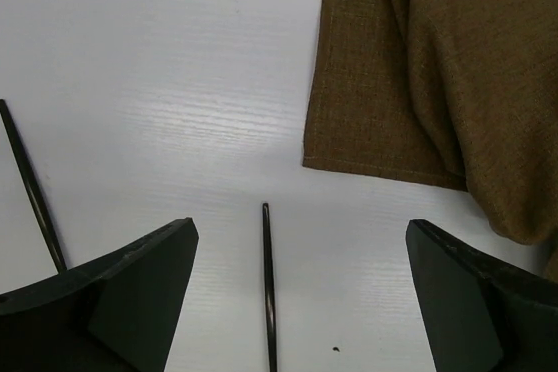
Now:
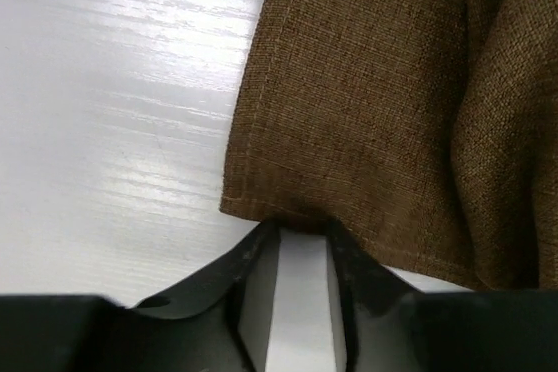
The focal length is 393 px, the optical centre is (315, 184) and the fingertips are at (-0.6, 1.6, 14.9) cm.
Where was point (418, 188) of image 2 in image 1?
[403, 135]
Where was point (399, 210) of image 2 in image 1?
[395, 148]
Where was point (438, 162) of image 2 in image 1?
[410, 121]
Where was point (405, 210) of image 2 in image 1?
[398, 148]
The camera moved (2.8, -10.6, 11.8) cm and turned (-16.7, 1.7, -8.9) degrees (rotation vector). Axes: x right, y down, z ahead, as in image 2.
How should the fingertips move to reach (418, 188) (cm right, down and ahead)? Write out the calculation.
Same point in image 1: (403, 135)
Lens distortion: small
With the camera's turn undone = (403, 135) rotated by (16.7, -1.7, 8.9) degrees = (413, 27)
Parallax in y = 27 - 188 = -161 px
Pixels from centre = 27 - 184 = -157 px
Depth = (focal length · move down - pixels from centre · move ahead) / parallax = (393 · (-10.6) - (-157) · 11.8) / (-161) = (-4165.8 - (-1852.6)) / (-161) = -2313.2 / (-161) = 14.4 cm
Right of the camera = (x - centre x) · depth / focal length = (418 - 315) · 14.4 / 393 = 3.8 cm
Down from the camera = (y - centre y) · depth / focal length = (188 - 184) · 14.4 / 393 = 0.1 cm
Offset = (right, down, depth) - fingertips = (3.8, 0.1, 14.4) - (-0.6, 1.6, 14.9) = (4.4, -1.5, -0.5) cm
Is that point where the fingertips would close? maybe
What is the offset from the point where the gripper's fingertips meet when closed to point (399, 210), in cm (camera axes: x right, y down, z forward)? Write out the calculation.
Same point in image 1: (395, 148)
Lens distortion: small
With the camera's turn undone = (395, 148) rotated by (16.7, -1.7, 8.9) degrees = (402, 40)
Parallax in y = 40 - 210 = -170 px
Pixels from centre = 40 - 184 = -144 px
Depth = (focal length · move down - pixels from centre · move ahead) / parallax = (393 · (-10.6) - (-144) · 11.8) / (-170) = (-4165.8 - (-1699.2)) / (-170) = -2466.6 / (-170) = 14.5 cm
Right of the camera = (x - centre x) · depth / focal length = (399 - 315) · 14.5 / 393 = 3.1 cm
Down from the camera = (y - centre y) · depth / focal length = (210 - 184) · 14.5 / 393 = 1.0 cm
Offset = (right, down, depth) - fingertips = (3.1, 1.0, 14.5) - (-0.6, 1.6, 14.9) = (3.7, -0.6, -0.4) cm
Is that point where the fingertips would close? maybe
